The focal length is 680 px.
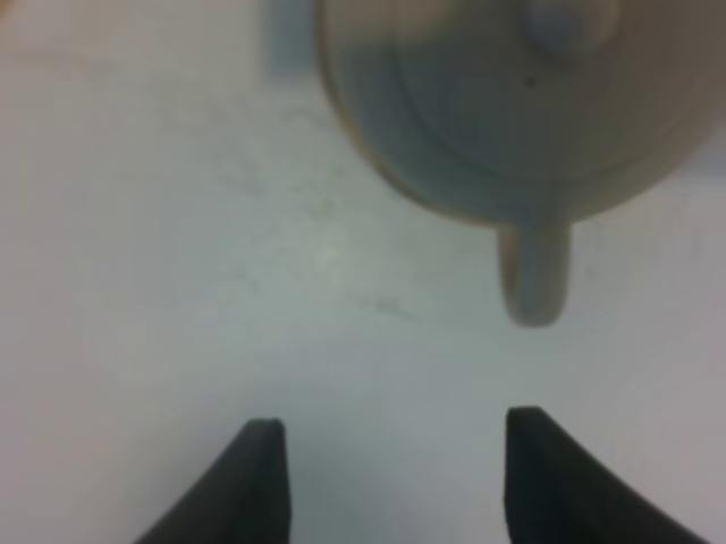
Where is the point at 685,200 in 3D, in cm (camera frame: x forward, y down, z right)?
(19.4, -2.1, 9.1)

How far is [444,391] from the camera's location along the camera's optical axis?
0.229 meters

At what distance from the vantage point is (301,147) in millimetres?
203

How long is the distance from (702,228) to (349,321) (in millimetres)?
109

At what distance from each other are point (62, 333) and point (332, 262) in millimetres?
99

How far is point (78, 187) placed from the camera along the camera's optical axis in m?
0.217

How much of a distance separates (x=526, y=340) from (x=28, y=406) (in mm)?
178

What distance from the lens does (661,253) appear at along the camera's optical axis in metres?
0.204

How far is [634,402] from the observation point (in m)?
0.223

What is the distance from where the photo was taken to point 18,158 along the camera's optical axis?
8.47 inches

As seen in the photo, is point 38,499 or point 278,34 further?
point 38,499

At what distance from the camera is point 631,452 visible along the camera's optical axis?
0.751ft

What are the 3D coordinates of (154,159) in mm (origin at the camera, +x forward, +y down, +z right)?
(210, -36, -63)

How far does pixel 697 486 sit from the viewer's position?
0.229 meters

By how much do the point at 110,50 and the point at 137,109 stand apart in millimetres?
17
